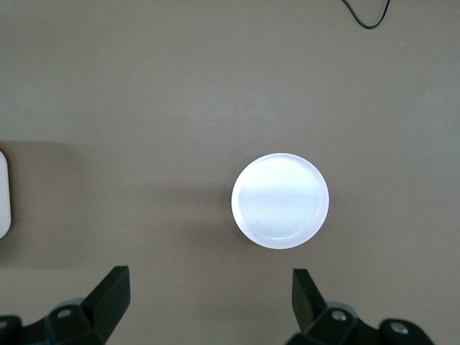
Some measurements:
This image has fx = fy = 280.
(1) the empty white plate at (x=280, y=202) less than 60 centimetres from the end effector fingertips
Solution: yes
